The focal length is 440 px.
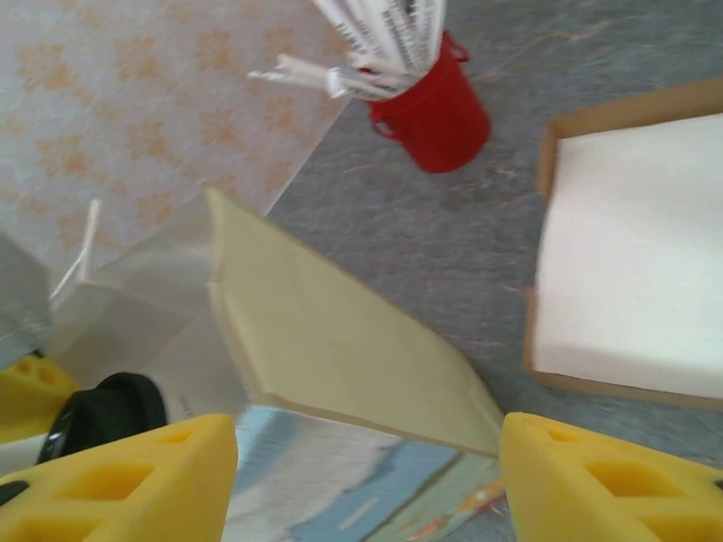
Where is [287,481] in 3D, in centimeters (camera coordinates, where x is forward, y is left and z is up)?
(14.2, 2.5, -6.9)

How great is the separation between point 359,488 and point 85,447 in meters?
0.122

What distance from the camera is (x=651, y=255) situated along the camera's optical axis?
294mm

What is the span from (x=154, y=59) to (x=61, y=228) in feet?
0.778

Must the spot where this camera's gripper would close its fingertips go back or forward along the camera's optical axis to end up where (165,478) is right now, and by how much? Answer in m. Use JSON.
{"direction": "back", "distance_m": 0.029}

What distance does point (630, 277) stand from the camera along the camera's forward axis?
29.5 centimetres

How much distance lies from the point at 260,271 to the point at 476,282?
264mm

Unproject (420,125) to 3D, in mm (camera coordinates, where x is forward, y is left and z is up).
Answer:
(411, -51, 132)

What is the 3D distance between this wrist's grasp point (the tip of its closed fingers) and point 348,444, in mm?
56

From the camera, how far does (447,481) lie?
0.221m

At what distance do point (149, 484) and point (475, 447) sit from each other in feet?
0.611

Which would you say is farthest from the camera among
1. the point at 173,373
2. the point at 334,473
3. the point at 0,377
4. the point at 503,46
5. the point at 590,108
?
the point at 503,46

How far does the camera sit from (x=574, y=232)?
330 mm

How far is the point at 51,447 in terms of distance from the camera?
197mm

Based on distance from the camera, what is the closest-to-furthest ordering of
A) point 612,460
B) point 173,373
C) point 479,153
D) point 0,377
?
point 612,460
point 0,377
point 173,373
point 479,153

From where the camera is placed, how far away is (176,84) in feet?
1.815

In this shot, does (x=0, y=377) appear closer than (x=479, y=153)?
Yes

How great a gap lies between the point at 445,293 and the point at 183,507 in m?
0.353

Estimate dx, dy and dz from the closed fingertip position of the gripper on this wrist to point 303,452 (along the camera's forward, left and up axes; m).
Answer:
(0.041, 0.020, -0.021)

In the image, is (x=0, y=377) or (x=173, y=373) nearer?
(x=0, y=377)

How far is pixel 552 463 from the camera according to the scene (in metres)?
0.069

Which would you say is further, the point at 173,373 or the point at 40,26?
the point at 40,26

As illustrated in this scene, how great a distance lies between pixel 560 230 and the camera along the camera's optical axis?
0.336 metres

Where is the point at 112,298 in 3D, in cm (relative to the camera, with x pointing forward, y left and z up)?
(21.2, 12.2, -1.5)

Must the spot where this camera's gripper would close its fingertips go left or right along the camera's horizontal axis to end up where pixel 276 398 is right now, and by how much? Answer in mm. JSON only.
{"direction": "left", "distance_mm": 25}

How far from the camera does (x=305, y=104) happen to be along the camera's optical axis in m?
0.673

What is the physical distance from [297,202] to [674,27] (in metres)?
0.437
